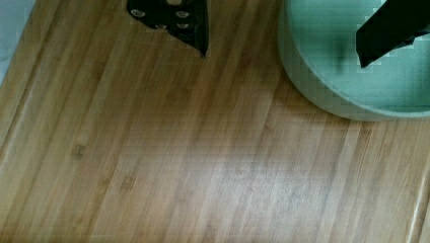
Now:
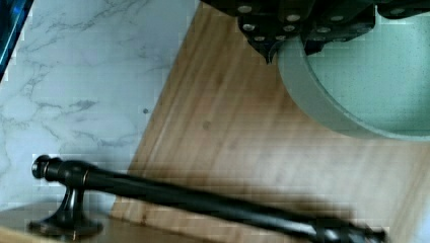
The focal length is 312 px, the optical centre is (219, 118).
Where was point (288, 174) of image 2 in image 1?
[223, 223]
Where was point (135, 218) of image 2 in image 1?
out of view
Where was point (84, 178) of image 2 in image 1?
out of view
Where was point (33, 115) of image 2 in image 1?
out of view
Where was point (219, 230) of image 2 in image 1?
out of view
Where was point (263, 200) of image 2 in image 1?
out of view
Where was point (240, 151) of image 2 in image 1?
[140, 191]
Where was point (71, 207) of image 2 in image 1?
out of view
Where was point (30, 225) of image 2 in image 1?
out of view
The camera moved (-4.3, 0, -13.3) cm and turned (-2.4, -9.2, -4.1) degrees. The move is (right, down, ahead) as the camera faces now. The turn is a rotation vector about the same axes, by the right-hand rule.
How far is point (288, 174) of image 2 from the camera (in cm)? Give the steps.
Match in image 1: (223, 223)
Lens distortion: small
Without the rotation = (223, 223) rotated by (2.4, 9.2, 4.1) degrees = (266, 212)
Parallax in y = 212 − 174 = 38 px
Pixels from centre = 212 − 118 = 94 px
Depth = (focal length × move down − pixels from centre × move ahead) ÷ parallax = (312 × 0 − 94 × (-13.3)) ÷ 38 = (0 − (-1250.2)) ÷ 38 = 1250.2 ÷ 38 = 32.9 cm
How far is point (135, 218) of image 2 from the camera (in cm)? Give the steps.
Match in image 1: out of view, so can't triangulate
Depth ≈ 34.8 cm
